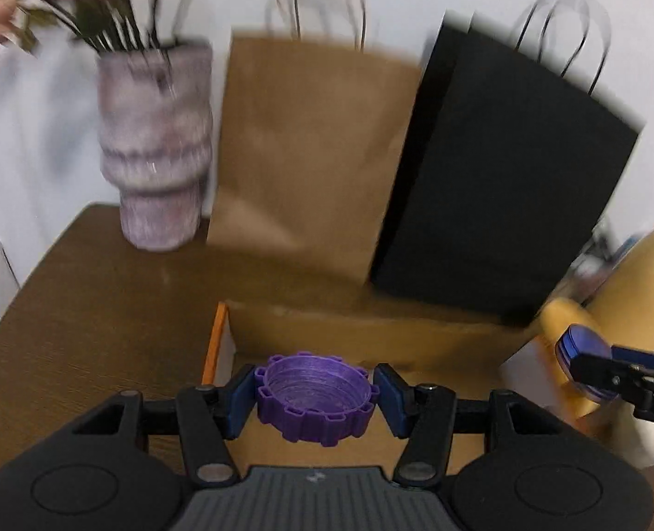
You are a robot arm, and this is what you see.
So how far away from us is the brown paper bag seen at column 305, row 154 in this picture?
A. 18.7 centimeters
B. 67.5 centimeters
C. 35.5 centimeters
C
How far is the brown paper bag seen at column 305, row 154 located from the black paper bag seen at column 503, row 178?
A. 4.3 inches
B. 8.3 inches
B
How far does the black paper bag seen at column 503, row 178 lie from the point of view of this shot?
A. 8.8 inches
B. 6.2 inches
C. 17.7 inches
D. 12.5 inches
D
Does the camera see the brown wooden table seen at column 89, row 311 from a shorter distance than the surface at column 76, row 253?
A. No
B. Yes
B
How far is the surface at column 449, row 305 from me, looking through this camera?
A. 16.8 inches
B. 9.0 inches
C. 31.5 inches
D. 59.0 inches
A
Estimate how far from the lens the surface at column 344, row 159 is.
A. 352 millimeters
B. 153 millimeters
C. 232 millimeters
A
